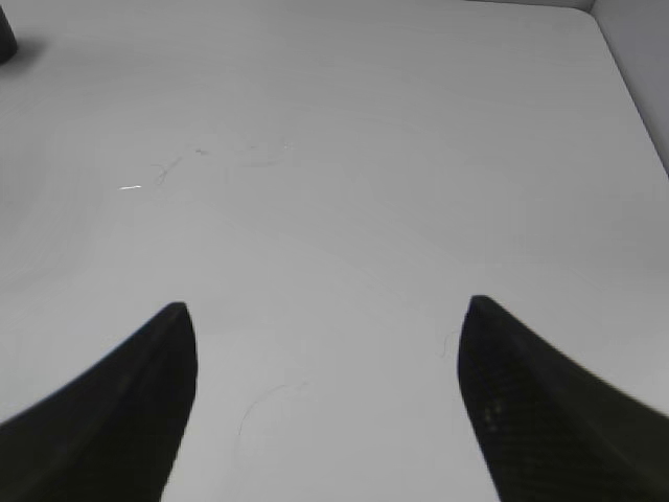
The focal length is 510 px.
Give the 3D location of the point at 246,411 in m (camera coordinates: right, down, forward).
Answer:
(-0.054, 0.107, 0.307)

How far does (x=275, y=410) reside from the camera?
0.308 m

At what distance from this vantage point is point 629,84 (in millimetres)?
524

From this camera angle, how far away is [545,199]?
0.422 metres

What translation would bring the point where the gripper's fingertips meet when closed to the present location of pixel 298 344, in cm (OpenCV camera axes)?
(-2.4, 4.8, 21.3)

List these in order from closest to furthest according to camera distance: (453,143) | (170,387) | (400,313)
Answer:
1. (170,387)
2. (400,313)
3. (453,143)

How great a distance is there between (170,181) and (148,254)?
73mm

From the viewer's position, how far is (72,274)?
1.183ft

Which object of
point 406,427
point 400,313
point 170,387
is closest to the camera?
point 170,387

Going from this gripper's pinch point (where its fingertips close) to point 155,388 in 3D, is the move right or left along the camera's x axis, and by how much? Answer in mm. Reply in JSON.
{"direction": "left", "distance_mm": 32}

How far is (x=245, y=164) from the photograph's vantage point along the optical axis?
0.433 metres

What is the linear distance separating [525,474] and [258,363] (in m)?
0.253

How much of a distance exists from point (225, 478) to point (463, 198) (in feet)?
0.880

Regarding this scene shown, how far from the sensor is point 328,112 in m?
0.479

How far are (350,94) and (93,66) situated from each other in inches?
9.96

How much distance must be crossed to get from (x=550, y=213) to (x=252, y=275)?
0.240 metres

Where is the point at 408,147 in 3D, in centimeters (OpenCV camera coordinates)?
(6.3, -7.4, 45.3)

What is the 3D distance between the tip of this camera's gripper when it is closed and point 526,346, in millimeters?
45

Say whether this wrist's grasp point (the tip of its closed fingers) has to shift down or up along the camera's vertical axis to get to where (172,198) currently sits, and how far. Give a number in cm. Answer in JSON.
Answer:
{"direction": "up", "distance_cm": 5.2}

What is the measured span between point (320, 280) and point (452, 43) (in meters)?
0.334

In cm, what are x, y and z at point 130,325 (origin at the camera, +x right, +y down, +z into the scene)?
(-13.5, 6.1, 33.8)

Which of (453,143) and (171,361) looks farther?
(453,143)

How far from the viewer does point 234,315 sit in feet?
1.135

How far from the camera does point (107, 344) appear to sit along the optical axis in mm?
330

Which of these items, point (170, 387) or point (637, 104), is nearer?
point (170, 387)

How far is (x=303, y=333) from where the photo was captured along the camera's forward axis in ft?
1.115

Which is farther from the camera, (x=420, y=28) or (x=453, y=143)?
(x=420, y=28)
